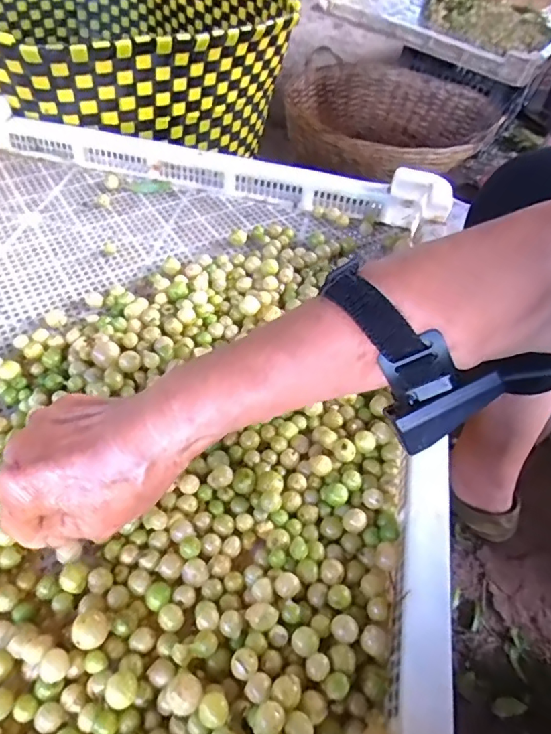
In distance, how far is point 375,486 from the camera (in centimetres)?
37.3

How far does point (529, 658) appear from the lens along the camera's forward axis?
0.634 m

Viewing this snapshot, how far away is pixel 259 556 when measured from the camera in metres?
0.341

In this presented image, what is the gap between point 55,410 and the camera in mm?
292

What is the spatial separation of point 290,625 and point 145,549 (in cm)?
10.6

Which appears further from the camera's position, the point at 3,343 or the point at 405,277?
the point at 3,343

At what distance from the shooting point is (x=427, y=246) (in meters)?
0.282

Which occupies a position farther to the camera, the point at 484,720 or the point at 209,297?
the point at 484,720

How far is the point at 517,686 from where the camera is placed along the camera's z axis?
0.616 m

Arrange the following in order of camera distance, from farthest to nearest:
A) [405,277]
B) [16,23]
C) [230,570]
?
[16,23]
[230,570]
[405,277]

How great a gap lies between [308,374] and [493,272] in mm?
111

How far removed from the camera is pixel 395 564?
1.071 feet

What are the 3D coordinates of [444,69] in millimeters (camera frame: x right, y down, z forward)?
(494, -873, 1508)

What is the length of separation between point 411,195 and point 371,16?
38.88 inches

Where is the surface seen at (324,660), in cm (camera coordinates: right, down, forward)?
(2.6, 16.0, 28.7)

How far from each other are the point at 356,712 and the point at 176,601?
11.8cm

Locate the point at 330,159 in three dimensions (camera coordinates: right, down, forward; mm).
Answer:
(133, -499, 1243)

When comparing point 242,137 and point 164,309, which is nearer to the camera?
point 164,309

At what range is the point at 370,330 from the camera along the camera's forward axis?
26.9cm

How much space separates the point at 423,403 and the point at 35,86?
1.913ft

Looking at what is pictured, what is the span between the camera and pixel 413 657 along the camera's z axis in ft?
0.936

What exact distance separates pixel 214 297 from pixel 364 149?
0.822 metres

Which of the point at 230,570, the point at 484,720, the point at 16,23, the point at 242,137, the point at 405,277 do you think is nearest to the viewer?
the point at 405,277
